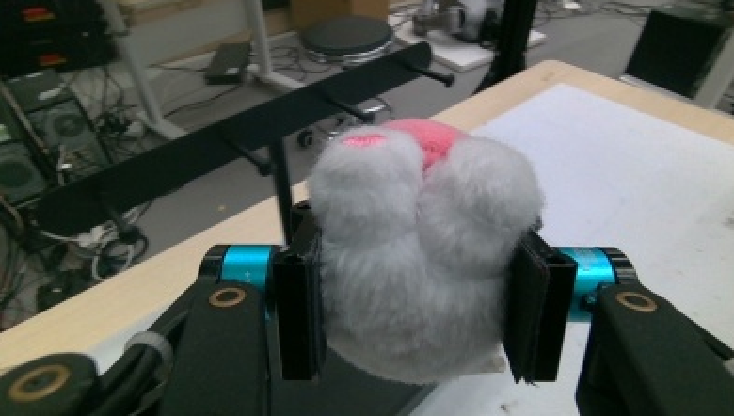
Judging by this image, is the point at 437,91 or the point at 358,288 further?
the point at 437,91

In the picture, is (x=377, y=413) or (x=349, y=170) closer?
(x=349, y=170)

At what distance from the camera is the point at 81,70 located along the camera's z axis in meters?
2.244

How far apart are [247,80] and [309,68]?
0.343m

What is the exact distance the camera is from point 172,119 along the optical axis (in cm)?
183.3

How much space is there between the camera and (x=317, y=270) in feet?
0.269

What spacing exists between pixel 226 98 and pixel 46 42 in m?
1.048

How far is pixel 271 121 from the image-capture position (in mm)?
229

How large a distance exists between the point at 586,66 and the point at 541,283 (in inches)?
101.67

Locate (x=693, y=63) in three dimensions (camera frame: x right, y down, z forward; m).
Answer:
(1.451, -0.645, 1.799)

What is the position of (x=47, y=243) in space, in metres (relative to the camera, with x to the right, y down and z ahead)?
(-0.961, 0.108, 1.215)

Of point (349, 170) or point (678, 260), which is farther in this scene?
point (678, 260)

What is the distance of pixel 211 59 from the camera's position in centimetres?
230.8

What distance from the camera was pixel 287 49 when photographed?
242.5 cm

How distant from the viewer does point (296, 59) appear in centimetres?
231.6

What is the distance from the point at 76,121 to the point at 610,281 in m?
1.621

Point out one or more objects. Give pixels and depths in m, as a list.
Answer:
- white plush toy [424, 256]: 0.081 m

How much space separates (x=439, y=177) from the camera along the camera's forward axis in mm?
83
